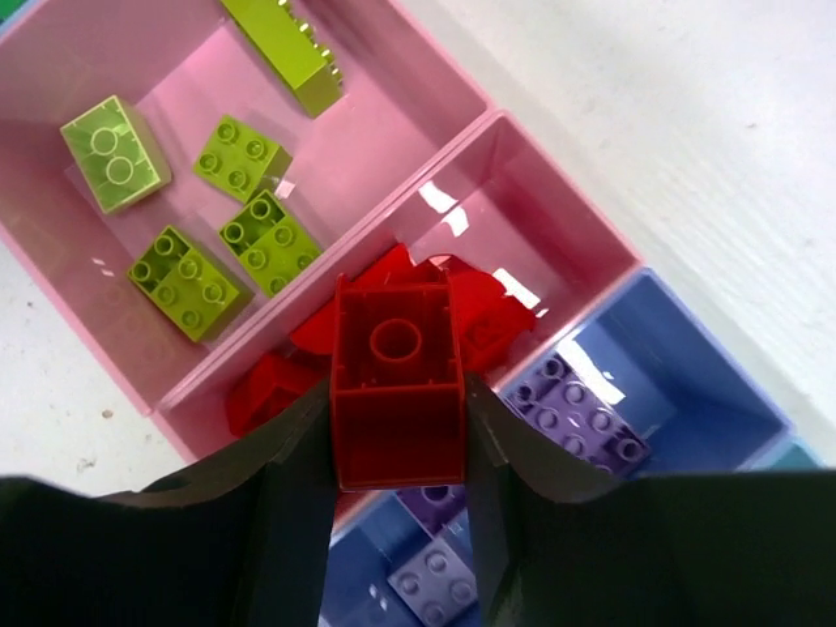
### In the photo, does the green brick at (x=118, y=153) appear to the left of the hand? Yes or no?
yes

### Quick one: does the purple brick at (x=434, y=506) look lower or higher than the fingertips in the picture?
lower

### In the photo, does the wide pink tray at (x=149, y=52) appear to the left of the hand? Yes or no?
yes

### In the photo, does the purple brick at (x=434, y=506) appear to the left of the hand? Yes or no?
no

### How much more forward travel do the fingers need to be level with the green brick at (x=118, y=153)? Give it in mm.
130 millimeters

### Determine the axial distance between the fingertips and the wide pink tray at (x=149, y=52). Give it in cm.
17.0 centimeters

